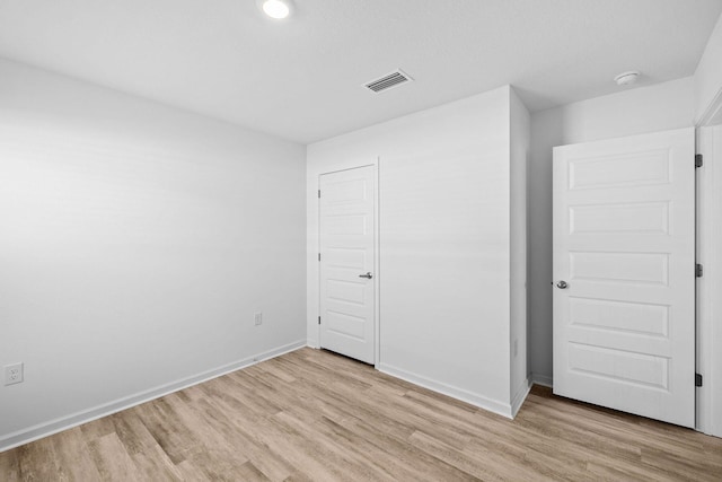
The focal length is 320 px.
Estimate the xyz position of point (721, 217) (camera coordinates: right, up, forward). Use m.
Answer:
(2.31, 0.15, 2.07)

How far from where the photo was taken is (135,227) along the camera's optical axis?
262 cm

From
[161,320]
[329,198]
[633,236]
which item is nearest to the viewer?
[633,236]

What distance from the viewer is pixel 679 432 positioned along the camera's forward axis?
7.07ft

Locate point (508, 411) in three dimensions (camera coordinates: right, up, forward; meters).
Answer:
(1.09, -1.26, 2.39)

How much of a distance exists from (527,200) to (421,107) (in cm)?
126

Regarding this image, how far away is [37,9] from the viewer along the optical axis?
1632mm

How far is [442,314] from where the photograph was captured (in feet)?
9.18

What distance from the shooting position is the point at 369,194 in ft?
11.0

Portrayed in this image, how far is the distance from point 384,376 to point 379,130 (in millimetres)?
2420

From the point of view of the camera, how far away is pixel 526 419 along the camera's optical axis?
2355mm

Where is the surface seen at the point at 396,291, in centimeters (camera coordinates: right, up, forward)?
(34, -49, 312)

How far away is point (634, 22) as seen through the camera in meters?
1.72

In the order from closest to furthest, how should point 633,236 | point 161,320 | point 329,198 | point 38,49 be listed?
point 38,49
point 633,236
point 161,320
point 329,198

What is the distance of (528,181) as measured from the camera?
9.61 ft

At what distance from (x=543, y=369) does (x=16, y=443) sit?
3.95 m

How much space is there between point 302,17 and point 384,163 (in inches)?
65.3

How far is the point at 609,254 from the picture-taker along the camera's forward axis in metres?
2.44

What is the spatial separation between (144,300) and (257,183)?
153 cm

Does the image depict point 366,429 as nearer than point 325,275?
Yes

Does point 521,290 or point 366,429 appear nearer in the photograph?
point 366,429

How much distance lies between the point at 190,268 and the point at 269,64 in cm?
189

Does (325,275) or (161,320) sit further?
(325,275)
